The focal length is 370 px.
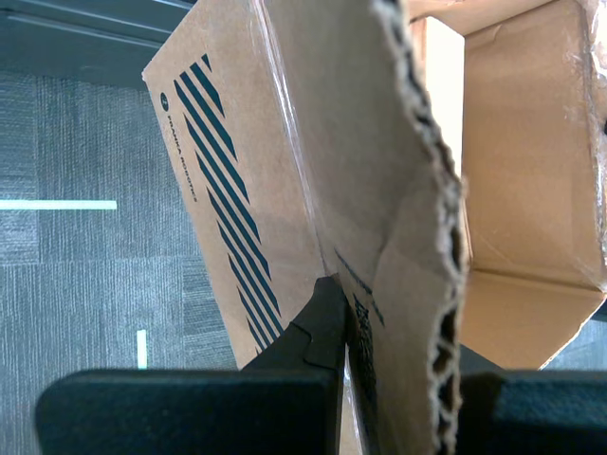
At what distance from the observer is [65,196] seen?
0.917 feet

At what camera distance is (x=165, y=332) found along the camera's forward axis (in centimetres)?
31.4

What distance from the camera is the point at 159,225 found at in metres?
0.311

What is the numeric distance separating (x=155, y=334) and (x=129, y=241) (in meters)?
0.081

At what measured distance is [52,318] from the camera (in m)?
0.274

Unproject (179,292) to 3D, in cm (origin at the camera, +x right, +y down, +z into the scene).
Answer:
(-11.0, 5.1, 31.8)

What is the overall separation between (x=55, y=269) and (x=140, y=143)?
0.117m

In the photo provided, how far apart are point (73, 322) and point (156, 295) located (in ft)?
0.201

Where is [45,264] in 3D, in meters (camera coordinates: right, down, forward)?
(-0.194, 0.023, 0.273)

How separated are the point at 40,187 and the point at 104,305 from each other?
0.331ft

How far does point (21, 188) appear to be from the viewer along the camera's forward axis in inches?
10.48

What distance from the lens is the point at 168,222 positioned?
0.314 meters

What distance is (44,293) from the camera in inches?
10.72

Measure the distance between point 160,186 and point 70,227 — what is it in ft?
0.241

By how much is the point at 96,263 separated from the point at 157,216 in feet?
0.194

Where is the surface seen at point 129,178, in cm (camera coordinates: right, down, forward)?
(-14.5, -4.5, 30.1)

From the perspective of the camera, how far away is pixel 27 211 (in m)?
0.268

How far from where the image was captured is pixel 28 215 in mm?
268
